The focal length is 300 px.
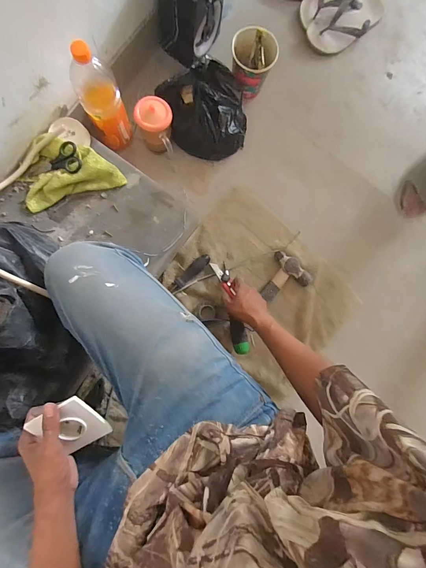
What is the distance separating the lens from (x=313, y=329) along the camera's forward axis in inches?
29.30

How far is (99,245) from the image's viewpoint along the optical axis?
503 mm

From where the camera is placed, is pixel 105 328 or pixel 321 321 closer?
pixel 105 328

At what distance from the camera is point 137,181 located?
0.656 metres

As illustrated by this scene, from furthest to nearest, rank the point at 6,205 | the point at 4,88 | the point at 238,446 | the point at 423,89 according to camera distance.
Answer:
1. the point at 423,89
2. the point at 6,205
3. the point at 4,88
4. the point at 238,446

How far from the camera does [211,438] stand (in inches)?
15.08

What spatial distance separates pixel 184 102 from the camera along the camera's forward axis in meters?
0.693

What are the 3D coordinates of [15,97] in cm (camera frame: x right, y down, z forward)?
(-35.2, -33.1, 53.0)

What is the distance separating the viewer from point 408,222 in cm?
75.4

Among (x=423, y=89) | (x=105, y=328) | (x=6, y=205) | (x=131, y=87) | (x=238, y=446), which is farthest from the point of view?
(x=423, y=89)

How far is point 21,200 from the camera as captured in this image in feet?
2.090

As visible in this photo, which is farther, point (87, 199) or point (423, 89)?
point (423, 89)

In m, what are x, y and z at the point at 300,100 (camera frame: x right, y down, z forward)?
(0.226, -0.472, 0.766)

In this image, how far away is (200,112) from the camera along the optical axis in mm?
680

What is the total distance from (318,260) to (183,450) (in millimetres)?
551

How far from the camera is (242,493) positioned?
0.304 meters

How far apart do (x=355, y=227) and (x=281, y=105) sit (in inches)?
14.34

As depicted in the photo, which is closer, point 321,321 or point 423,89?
point 321,321

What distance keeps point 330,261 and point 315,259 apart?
4.3 centimetres

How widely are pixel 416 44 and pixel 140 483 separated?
1.228 meters

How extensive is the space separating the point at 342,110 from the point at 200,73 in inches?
15.37

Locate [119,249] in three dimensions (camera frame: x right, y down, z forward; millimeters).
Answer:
(-164, -60, 520)

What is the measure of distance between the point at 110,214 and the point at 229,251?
0.960ft
